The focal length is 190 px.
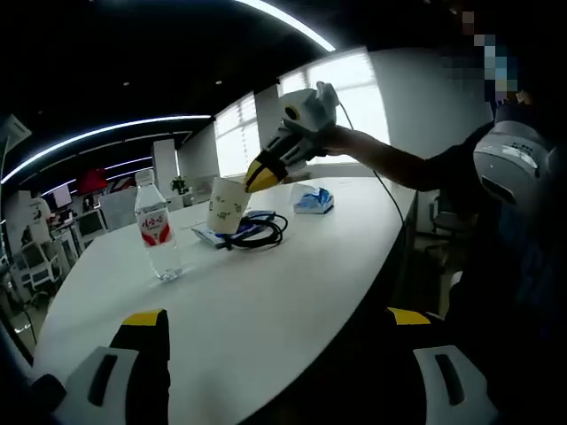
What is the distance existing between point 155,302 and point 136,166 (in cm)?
691.8

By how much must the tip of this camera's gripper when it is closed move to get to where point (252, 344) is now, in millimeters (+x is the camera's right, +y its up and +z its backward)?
(-22, -55, -16)

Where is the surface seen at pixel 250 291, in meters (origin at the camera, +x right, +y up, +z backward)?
(-0.037, -0.083, -0.222)

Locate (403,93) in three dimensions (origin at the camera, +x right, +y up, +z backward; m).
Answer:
(1.528, 1.632, -1.497)

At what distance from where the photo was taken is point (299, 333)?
0.488ft

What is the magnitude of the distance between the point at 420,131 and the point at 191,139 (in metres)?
6.268

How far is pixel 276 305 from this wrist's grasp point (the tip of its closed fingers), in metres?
0.077

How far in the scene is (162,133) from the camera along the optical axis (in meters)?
4.378

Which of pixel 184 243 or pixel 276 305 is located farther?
pixel 184 243

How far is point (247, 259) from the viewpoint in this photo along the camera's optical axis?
310 millimetres

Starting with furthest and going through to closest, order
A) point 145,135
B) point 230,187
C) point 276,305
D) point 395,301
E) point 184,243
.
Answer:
point 145,135 > point 395,301 > point 184,243 > point 230,187 > point 276,305

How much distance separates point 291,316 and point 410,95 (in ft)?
8.625

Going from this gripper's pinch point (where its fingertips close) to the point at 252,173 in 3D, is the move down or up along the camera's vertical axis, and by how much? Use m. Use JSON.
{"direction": "up", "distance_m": 0.130}

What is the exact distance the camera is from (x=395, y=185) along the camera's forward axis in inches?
38.92

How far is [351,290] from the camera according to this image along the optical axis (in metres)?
0.196

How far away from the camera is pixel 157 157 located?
471.2 cm

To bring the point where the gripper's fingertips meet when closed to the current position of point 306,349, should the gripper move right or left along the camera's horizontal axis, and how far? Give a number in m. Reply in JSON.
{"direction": "right", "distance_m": 0.024}

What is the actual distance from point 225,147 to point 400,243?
484.3 cm

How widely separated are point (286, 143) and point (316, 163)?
2693 mm

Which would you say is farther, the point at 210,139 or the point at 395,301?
the point at 210,139

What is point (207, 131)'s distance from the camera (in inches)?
186.23

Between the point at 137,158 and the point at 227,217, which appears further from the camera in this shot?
the point at 137,158

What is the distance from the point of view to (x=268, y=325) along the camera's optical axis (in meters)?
0.163

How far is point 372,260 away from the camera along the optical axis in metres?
0.249

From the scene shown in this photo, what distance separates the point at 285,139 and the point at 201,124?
5.959 m

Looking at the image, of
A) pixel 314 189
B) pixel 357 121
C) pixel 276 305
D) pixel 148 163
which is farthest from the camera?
pixel 148 163

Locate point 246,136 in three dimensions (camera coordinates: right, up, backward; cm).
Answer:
(-73.2, 195.2, -377.4)
